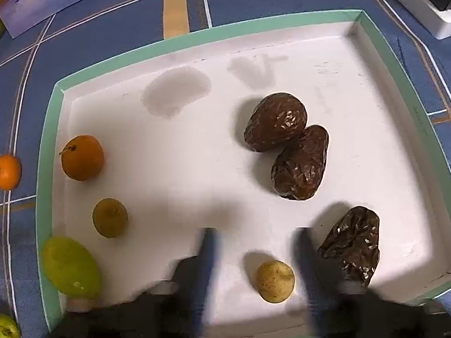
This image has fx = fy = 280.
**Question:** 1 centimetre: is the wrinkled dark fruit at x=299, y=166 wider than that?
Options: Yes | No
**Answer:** Yes

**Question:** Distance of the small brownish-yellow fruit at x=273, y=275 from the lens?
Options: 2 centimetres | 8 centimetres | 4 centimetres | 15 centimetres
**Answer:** 15 centimetres

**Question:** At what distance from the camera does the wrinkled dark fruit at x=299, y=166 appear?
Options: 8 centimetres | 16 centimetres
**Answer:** 16 centimetres

